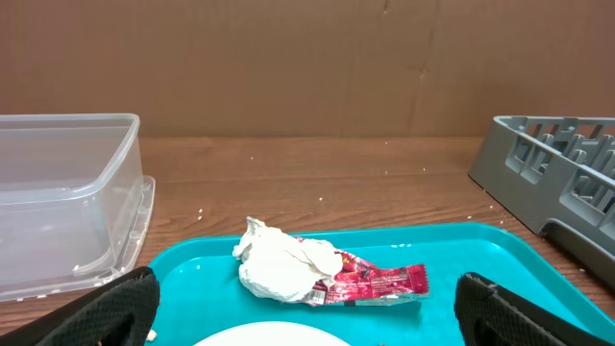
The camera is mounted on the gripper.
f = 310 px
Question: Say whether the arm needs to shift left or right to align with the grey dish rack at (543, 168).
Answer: right

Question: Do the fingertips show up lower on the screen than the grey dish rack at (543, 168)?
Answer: yes

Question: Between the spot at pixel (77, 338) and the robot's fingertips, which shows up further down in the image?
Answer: the spot at pixel (77, 338)

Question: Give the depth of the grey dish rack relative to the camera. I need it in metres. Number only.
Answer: 0.407

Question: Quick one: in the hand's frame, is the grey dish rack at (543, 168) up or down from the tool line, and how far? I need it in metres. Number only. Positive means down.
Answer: 0.100

